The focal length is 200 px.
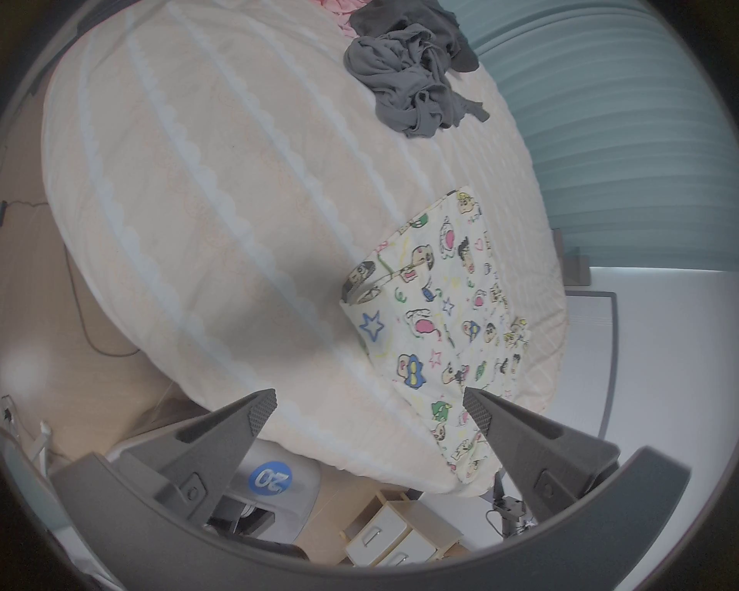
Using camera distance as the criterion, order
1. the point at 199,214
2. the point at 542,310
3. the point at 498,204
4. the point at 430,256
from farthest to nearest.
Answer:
the point at 542,310, the point at 498,204, the point at 430,256, the point at 199,214

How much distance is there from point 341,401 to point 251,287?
0.471 ft

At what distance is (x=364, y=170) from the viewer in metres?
0.204

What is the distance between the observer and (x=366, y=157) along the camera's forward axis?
205mm

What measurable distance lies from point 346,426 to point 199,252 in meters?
0.222

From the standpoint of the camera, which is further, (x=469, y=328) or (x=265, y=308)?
(x=469, y=328)

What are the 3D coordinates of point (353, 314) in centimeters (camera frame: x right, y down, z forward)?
(-1.3, 1.5, 16.5)

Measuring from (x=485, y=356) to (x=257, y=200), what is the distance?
0.460 meters

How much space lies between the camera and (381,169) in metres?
0.217

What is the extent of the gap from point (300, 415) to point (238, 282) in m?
0.137

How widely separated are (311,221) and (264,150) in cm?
8.1

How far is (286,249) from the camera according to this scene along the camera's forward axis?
16.3cm

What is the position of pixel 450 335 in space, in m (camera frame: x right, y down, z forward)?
(0.126, 0.062, 0.293)

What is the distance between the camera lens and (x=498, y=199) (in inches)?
16.50

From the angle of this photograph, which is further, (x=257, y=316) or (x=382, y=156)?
(x=382, y=156)

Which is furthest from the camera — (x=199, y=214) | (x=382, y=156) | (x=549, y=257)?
(x=549, y=257)

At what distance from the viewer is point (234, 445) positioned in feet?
0.178

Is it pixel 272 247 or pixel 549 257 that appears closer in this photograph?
pixel 272 247

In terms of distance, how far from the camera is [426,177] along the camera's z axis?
0.851 feet

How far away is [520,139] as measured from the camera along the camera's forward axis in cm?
67.5

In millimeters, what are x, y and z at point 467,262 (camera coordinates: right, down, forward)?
(168, -56, 319)

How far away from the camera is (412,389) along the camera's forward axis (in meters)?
0.231

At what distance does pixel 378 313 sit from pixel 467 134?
1.547 ft
